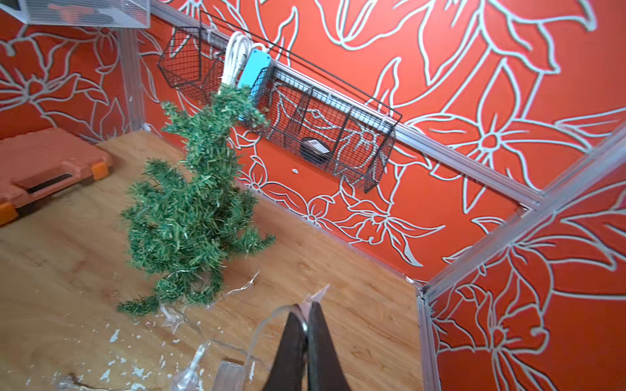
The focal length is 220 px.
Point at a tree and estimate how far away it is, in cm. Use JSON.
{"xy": [187, 217], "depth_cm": 28.9}
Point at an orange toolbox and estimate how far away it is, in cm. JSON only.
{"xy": [46, 159], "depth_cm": 52.3}
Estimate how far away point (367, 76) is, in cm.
55.6
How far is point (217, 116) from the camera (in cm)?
24.8
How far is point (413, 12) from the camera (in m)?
0.471
